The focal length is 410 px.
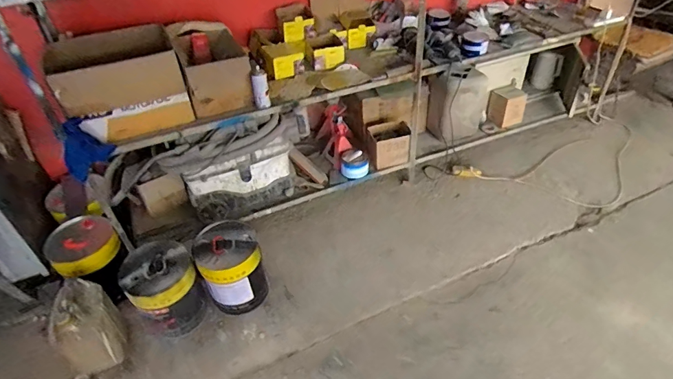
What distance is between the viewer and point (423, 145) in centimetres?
243.3

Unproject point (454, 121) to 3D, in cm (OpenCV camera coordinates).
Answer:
(67.0, -38.6, 232.4)

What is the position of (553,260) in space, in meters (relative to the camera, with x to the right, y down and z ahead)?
(1.037, 0.341, 1.952)

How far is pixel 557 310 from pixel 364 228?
36.13 inches

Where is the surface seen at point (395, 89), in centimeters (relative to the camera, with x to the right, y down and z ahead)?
(34.0, -57.6, 235.1)

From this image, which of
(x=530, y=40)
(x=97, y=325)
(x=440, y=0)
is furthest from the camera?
(x=440, y=0)

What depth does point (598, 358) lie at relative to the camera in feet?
5.181

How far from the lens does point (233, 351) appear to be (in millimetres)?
1641

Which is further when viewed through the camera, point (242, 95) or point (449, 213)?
point (449, 213)

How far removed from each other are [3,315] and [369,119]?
1.932m

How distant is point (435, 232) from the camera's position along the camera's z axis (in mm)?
2189

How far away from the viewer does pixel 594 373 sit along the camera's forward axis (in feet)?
5.043

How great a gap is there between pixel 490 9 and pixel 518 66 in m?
0.398

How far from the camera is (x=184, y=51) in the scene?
2.022 m

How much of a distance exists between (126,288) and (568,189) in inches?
90.54

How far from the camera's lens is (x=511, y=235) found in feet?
7.004

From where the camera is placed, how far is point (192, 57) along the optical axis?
6.998ft

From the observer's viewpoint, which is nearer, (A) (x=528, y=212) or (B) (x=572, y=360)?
(B) (x=572, y=360)

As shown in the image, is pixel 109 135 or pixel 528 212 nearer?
pixel 109 135

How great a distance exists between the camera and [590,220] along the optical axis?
2138mm

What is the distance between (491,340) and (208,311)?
1165 millimetres

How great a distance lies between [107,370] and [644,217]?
2.587 metres

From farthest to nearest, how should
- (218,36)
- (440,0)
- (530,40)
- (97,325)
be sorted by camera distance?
1. (440,0)
2. (530,40)
3. (218,36)
4. (97,325)
